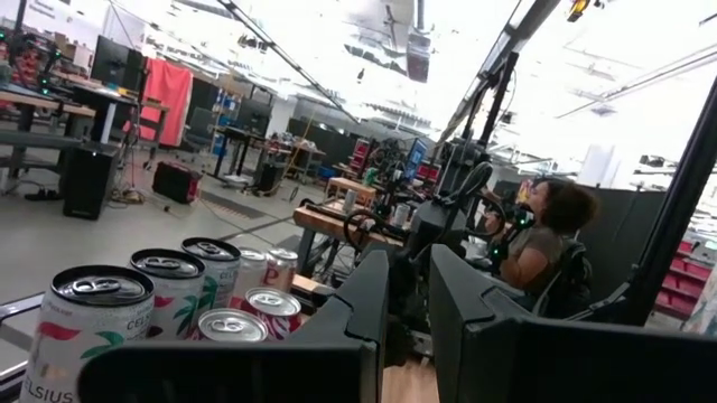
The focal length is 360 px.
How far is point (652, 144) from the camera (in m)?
4.184
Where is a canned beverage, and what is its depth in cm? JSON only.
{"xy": [98, 302], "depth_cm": 20.1}
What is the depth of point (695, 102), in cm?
362.1
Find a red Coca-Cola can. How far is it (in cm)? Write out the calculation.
Pixel: (282, 259)
Edge pixels: (266, 265), (293, 273)
Span in pixels = √((293 − 266)² + (273 − 265)²) = 28 px
Real span ≈ 5.1 cm
Distance = focal length × real span / span in pixels = 360 × 5.1 / 28 = 65.6 cm
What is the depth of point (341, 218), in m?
1.884
